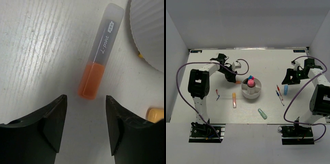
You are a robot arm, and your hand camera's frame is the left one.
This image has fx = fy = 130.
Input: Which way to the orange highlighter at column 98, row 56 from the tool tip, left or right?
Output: It's right for the orange highlighter at column 98, row 56.
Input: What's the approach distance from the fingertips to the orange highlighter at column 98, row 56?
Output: 4.5 centimetres more.
